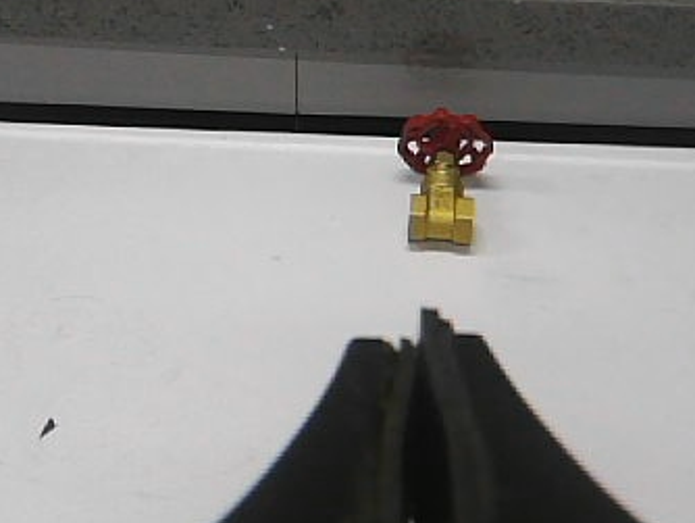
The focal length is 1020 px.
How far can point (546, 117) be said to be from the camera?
0.605 meters

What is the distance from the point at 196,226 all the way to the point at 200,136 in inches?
3.39

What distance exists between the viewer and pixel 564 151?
601 mm

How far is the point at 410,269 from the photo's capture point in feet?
1.704

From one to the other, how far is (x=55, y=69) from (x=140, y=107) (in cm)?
5.3

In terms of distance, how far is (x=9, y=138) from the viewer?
0.606 meters

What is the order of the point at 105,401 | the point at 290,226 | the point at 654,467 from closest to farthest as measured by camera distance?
the point at 654,467
the point at 105,401
the point at 290,226

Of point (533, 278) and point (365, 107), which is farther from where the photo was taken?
point (365, 107)

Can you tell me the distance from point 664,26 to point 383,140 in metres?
0.175

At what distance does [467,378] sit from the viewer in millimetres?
112

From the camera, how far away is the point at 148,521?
40.6cm

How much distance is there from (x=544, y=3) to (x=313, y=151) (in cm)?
15.9

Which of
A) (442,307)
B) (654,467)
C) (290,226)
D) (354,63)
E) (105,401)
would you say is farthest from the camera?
(354,63)

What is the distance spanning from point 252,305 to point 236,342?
0.026 meters

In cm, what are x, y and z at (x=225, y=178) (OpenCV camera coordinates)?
(-6.8, -4.7, 57.7)

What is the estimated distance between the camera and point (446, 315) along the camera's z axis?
0.494m

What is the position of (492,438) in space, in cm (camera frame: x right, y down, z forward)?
(1.4, 1.6, 9.7)

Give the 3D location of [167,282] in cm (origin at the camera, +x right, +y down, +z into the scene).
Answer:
(-8.8, 1.0, 51.1)

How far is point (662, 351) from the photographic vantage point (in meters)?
0.474

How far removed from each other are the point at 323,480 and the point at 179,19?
19.97 inches

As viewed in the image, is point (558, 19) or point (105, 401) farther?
point (558, 19)

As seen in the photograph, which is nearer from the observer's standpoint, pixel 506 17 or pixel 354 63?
pixel 506 17

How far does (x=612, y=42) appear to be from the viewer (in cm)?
55.2
